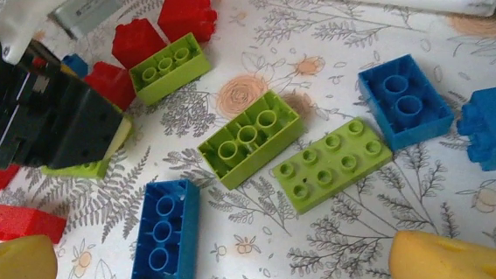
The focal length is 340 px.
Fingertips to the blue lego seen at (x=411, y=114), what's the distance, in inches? 6.2 in
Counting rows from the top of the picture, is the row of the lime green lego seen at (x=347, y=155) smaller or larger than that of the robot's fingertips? smaller
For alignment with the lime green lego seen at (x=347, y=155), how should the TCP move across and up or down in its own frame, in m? right: 0.074 m, down: 0.029 m
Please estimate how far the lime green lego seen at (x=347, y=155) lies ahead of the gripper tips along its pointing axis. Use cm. 9.9 cm
